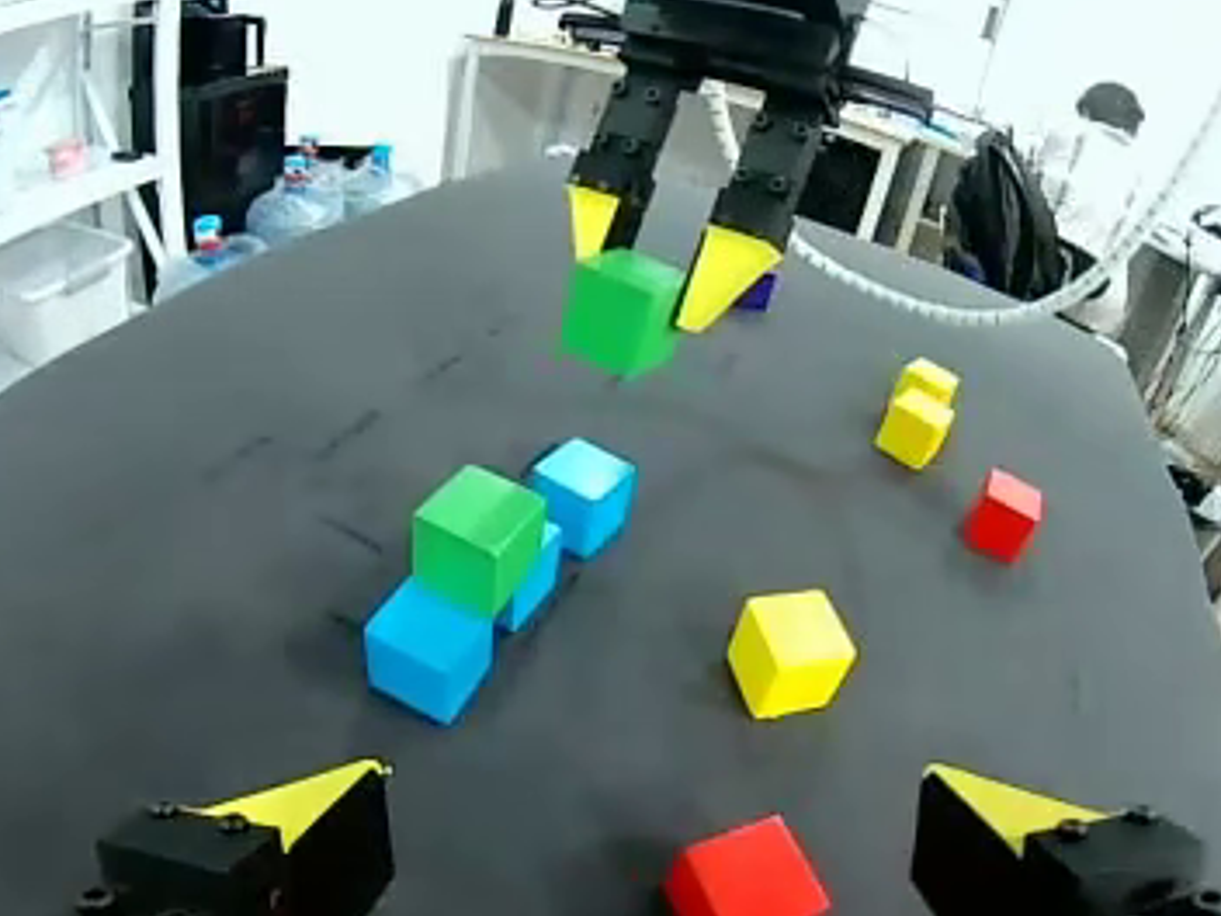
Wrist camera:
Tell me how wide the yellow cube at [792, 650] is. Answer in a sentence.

The real-world width of the yellow cube at [792, 650] is close to 0.042 meters.

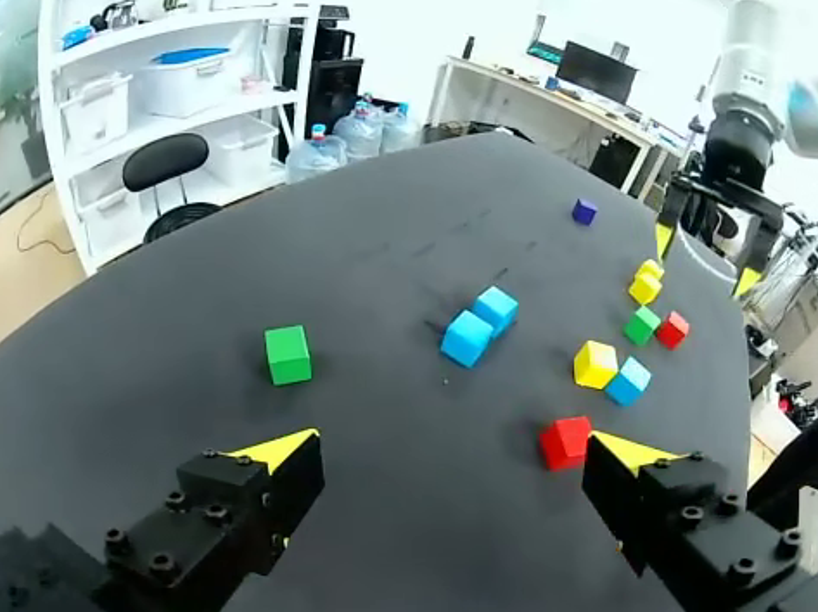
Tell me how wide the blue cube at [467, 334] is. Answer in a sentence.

The real-world width of the blue cube at [467, 334] is close to 0.035 meters.

